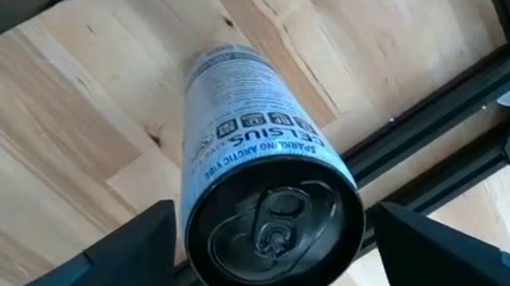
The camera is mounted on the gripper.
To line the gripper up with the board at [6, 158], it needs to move 167 mm left.
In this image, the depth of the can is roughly 119 mm.
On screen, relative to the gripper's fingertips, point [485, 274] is lower.
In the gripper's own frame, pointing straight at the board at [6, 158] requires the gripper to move down.
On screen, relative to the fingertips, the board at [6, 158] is higher.
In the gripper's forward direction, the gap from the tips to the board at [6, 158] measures 145 mm.
